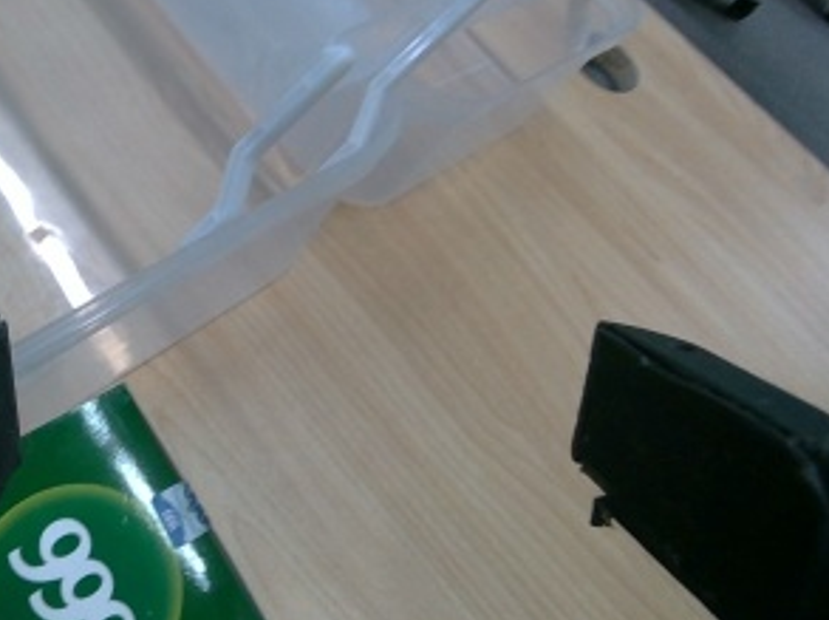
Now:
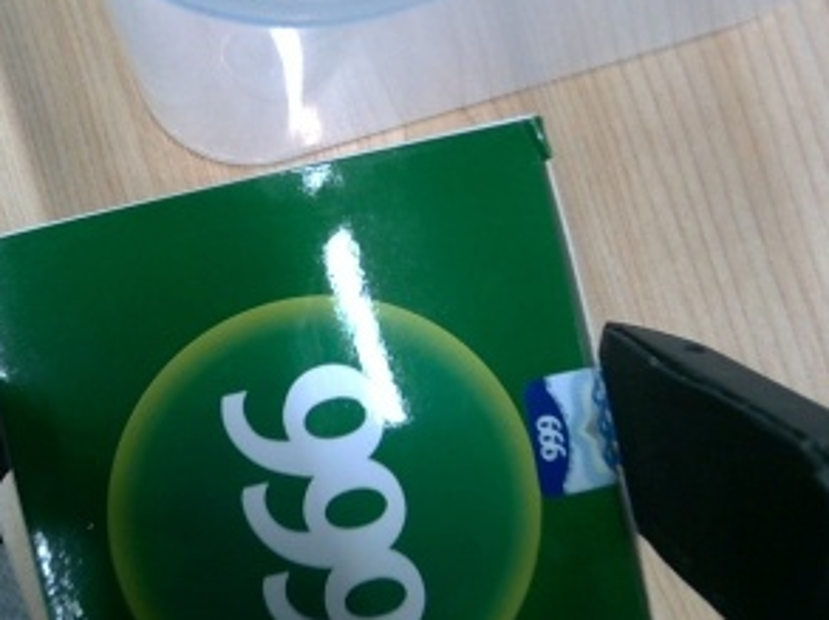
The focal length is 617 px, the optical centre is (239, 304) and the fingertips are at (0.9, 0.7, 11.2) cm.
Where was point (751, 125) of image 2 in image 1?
[306, 325]
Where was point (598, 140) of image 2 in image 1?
[228, 355]
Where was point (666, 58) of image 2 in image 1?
[249, 304]
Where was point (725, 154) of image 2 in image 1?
[299, 344]
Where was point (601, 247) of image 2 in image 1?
[250, 413]
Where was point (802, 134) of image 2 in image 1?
[335, 327]
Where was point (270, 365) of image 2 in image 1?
[28, 530]
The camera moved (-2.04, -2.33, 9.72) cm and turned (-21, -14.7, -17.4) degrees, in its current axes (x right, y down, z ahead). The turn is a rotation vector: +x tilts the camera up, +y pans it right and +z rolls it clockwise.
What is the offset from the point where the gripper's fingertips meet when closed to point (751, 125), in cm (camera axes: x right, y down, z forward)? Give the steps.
In image 1: (306, 325)
Lens distortion: small
Corrected for the turn = (306, 325) rotated by (21, 14.7, 17.4) degrees = (508, 136)
Disparity in x = 508 − 751 = -243 px
Pixels from centre = 508 − 239 = 269 px
Depth = (focal length × move right − pixels from centre × move ahead) ÷ disparity = (617 × (-2.04) − 269 × 9.72) ÷ (-243) = (-1258.68 − 2614.68) ÷ (-243) = -3873.36 ÷ (-243) = 15.9 cm
Right of the camera = (x − centre x) × depth ÷ focal length = (751 − 239) × 15.9 ÷ 617 = 13.2 cm
Down from the camera = (y − centre y) × depth ÷ focal length = (125 − 304) × 15.9 ÷ 617 = -4.6 cm
From the fingertips = (right, down, depth) − fingertips = (13.2, -4.6, 15.9) − (0.9, 0.7, 11.2) = (12.3, -5.3, 4.7) cm
Is that point where the fingertips would close? no
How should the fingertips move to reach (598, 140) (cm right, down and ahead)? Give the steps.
In image 1: (228, 355)
Lens distortion: small
Corrected for the turn = (228, 355) rotated by (21, 14.7, 17.4) degrees = (411, 144)
Disparity in x = 411 − 598 = -187 px
Pixels from centre = 411 − 239 = 172 px
Depth = (focal length × move right − pixels from centre × move ahead) ÷ disparity = (617 × (-2.04) − 172 × 9.72) ÷ (-187) = (-1258.68 − 1671.84) ÷ (-187) = -2930.52 ÷ (-187) = 15.7 cm
Right of the camera = (x − centre x) × depth ÷ focal length = (598 − 239) × 15.7 ÷ 617 = 9.1 cm
Down from the camera = (y − centre y) × depth ÷ focal length = (140 − 304) × 15.7 ÷ 617 = -4.2 cm
From the fingertips = (right, down, depth) − fingertips = (9.1, -4.2, 15.7) − (0.9, 0.7, 11.2) = (8.2, -4.9, 4.5) cm
Is that point where the fingertips would close? no
